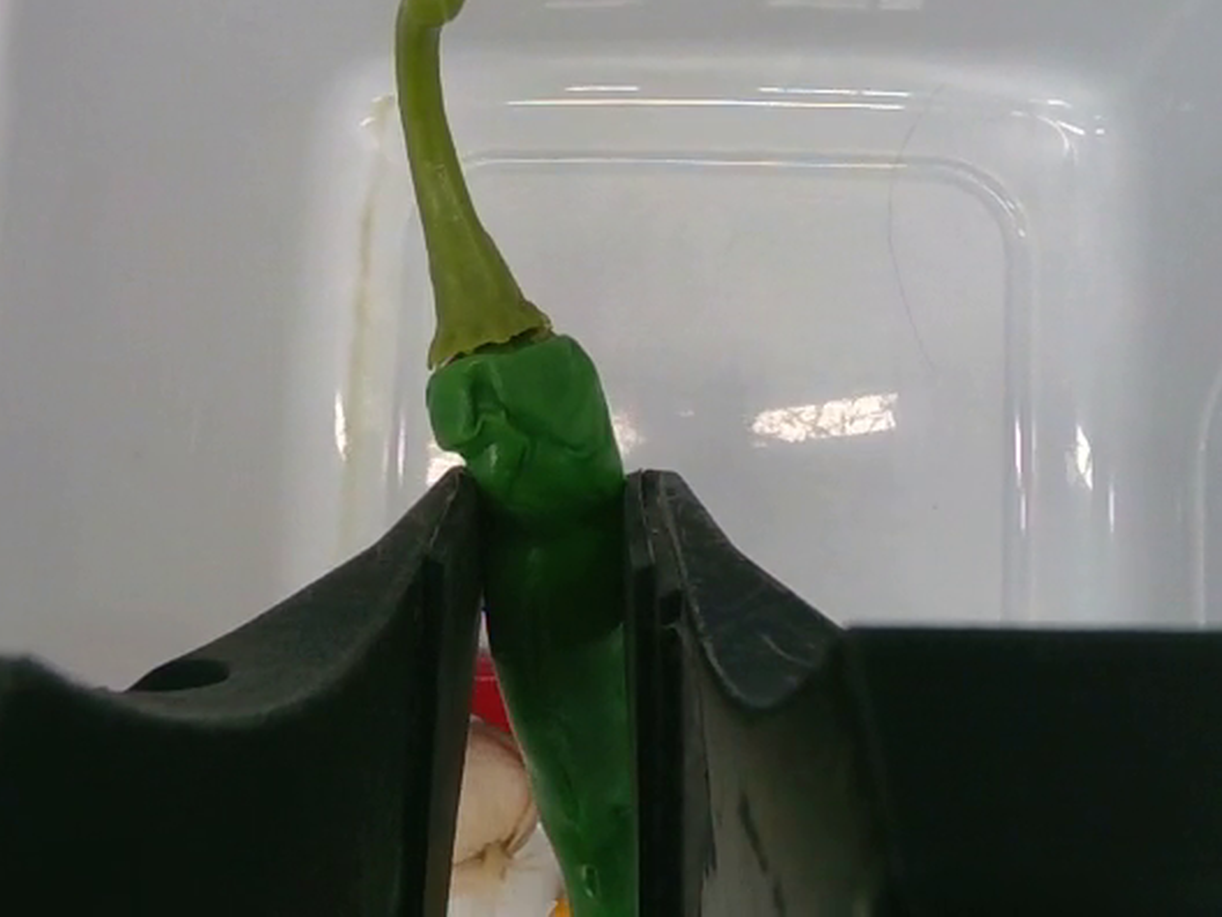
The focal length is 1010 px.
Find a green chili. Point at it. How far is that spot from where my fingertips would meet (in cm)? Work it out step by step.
Where the fingertips would meet: pixel (556, 487), depth ~ 14.9 cm
Green chili: pixel (519, 413), depth ~ 13.4 cm
Ahead = object depth - fingertip depth = 13.4 - 14.9 = -1.5 cm
Right of the fingertips ~ -0.4 cm
Down from the fingertips ~ -1.2 cm
Total distance = sqrt(ahead**2 + right**2 + down**2) = sqrt((-1.5)**2 + (-0.4)**2 + (-1.2)**2) = 2.0 cm
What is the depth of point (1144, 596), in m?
0.291
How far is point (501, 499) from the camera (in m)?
0.135
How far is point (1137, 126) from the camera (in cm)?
29.8
